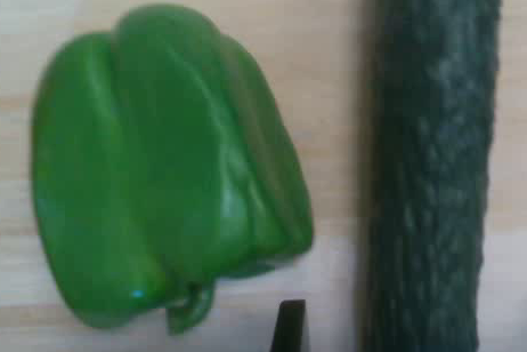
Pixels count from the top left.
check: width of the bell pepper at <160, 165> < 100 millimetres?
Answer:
Yes
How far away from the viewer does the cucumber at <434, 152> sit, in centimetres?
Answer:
Maybe 19.8 centimetres.
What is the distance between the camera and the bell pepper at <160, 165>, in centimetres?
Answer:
It's 18.9 centimetres away.
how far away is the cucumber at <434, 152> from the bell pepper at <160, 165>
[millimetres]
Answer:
Somewhere around 77 millimetres.
